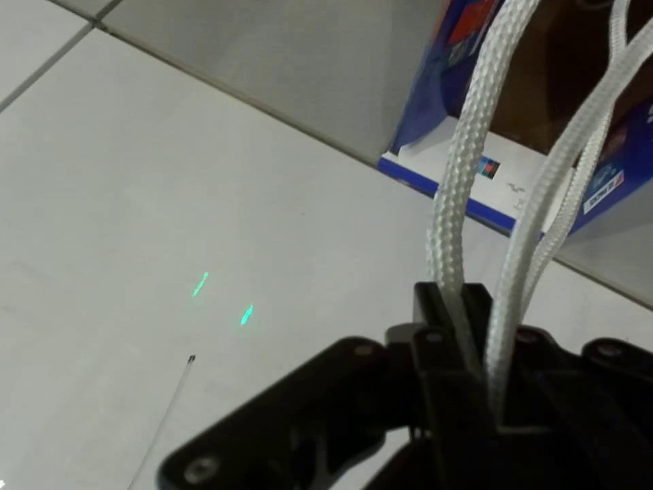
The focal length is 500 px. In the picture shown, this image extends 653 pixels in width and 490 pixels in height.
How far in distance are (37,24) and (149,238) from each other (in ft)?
0.774

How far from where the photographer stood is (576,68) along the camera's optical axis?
458 millimetres

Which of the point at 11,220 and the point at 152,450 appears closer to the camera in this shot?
the point at 152,450

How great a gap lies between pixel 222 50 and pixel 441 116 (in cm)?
21.3

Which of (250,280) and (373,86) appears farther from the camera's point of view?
(373,86)

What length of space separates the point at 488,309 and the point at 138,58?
1.388 feet

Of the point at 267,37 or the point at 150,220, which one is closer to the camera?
the point at 150,220

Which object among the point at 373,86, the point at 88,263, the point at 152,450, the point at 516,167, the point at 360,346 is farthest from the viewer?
the point at 373,86

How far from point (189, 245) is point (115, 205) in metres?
0.067

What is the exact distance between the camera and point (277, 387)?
10.8cm

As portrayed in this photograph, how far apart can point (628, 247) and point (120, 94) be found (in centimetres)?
45.7

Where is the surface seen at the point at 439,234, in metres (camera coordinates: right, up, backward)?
(0.036, 0.003, -0.155)

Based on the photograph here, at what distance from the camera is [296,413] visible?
0.098m

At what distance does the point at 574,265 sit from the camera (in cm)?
40.5

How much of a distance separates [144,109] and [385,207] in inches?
8.74

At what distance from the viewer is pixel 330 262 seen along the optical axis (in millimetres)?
395

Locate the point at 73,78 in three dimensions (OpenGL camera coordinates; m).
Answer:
(-0.215, 0.143, -0.445)

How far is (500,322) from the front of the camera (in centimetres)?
13.0

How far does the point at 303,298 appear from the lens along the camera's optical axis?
38.2 cm

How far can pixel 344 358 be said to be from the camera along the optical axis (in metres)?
0.116

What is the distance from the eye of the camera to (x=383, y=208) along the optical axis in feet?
1.367

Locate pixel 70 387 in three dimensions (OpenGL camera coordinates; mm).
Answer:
(-171, -96, -348)

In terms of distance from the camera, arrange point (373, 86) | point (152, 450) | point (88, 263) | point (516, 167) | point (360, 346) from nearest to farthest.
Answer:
point (360, 346), point (152, 450), point (88, 263), point (516, 167), point (373, 86)
